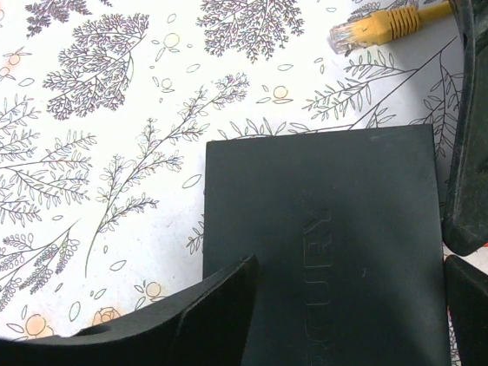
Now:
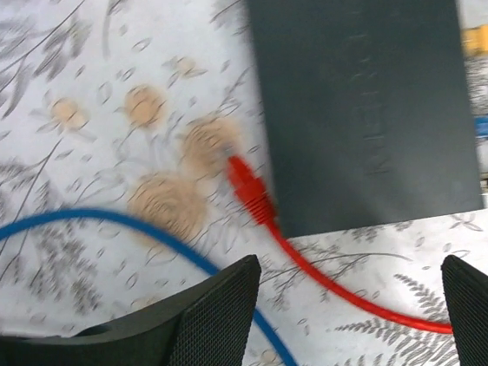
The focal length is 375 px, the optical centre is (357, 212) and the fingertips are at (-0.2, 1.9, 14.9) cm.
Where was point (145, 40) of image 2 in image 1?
[121, 261]
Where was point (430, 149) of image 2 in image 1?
out of view
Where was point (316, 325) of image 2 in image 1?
out of view
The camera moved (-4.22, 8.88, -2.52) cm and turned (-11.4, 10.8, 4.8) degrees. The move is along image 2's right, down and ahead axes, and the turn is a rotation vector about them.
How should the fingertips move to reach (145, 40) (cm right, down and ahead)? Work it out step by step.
Match in image 1: (121, 261)
Lens distortion: small
Without the rotation = (121, 261) rotated by (11.4, -10.8, -4.8) degrees = (14, 213)
Shift in y = 213 − 40 = 173 px
Pixels from centre = 213 − 212 = 1 px
Depth = (focal length × move down − pixels from centre × move ahead) ÷ shift = (375 × 8.88 − 1 × (-2.52)) ÷ 173 = (3330 − (-2.52)) ÷ 173 = 3332.52 ÷ 173 = 19.3 cm
Right of the camera ≈ -11.1 cm
Down from the camera ≈ -8.9 cm
Offset = (right, down, depth) − fingertips = (-11.1, -8.9, 19.3) − (-0.2, 1.9, 14.9) = (-10.9, -10.8, 4.4) cm
Between the fingers? no
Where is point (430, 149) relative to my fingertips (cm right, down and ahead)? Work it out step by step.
Match in image 1: out of view, so can't triangulate
Depth by eye ≈ 17.7 cm
Right of the camera = (x − centre x) × depth ÷ focal length = (430 − 357) × 17.7 ÷ 375 = 3.4 cm
Down from the camera = (y − centre y) × depth ÷ focal length = (149 − 212) × 17.7 ÷ 375 = -3.0 cm
Offset = (right, down, depth) − fingertips = (3.4, -3.0, 17.7) − (-0.2, 1.9, 14.9) = (3.6, -4.9, 2.8) cm
Between the fingers? no
